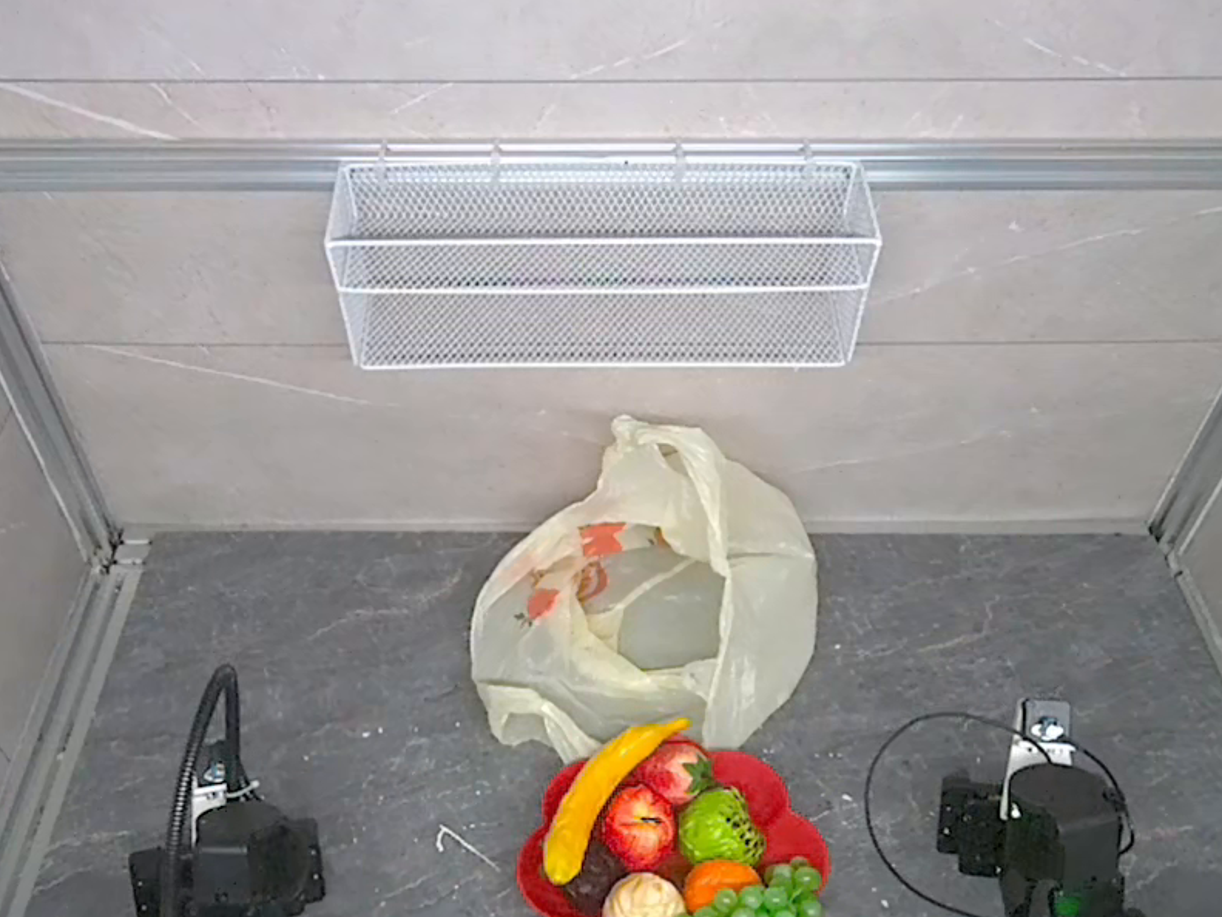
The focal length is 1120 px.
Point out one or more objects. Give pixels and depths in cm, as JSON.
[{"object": "red flower-shaped plastic bowl", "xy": [684, 873], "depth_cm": 93.6}, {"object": "red fake strawberry", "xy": [679, 769], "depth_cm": 94.6}, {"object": "cream plastic bag orange print", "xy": [678, 590], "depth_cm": 117.2}, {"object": "yellow fake banana", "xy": [570, 834], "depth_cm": 89.2}, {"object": "red fake apple", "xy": [639, 829], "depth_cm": 92.8}, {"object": "beige fake round fruit", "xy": [633, 911], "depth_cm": 87.5}]
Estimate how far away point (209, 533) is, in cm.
123.5
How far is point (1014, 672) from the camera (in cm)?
111.3
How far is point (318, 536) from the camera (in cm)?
122.1
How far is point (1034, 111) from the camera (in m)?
0.914
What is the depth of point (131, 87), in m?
0.894
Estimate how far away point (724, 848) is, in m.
0.926
